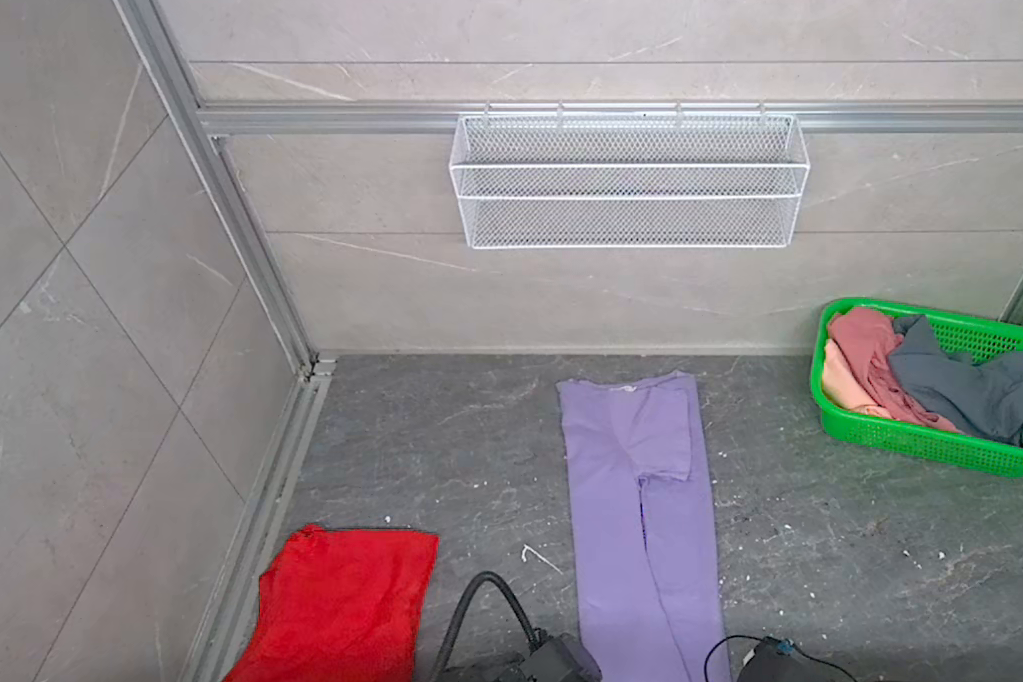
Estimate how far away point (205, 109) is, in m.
0.922
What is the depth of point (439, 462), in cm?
109.3
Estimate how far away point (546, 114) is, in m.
0.909
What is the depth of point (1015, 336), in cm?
114.8
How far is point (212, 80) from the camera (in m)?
0.909
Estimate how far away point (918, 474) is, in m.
1.075
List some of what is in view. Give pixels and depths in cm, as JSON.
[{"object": "dark grey t shirt", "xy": [1005, 390], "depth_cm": 109.0}, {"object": "white wire mesh shelf", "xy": [518, 189], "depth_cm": 89.5}, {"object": "green plastic basket", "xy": [930, 387], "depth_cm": 105.8}, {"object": "pink t shirt", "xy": [859, 375], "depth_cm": 105.9}]
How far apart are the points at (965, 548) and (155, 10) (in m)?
1.205
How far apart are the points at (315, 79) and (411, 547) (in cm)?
61.2
